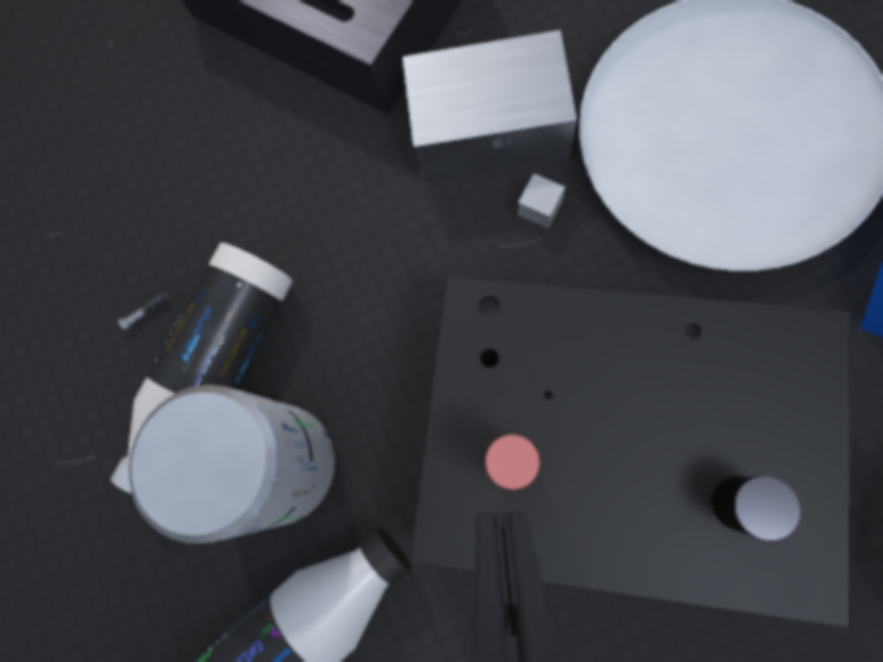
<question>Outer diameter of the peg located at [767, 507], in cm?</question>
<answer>2.6</answer>
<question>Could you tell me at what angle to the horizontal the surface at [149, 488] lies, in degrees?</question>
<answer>0</answer>
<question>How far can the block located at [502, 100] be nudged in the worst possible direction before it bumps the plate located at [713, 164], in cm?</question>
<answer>0.6</answer>
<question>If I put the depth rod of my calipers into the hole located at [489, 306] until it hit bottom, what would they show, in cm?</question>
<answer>0.5</answer>
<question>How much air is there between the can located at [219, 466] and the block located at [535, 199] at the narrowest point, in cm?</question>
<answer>18.7</answer>
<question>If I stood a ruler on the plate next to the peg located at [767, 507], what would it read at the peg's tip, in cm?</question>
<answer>3.6</answer>
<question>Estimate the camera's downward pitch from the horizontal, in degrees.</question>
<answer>77</answer>
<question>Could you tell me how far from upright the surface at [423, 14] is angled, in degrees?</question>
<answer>0</answer>
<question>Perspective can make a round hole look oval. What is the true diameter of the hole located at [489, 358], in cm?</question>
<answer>1.0</answer>
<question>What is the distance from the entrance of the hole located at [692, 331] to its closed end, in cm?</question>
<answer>0.5</answer>
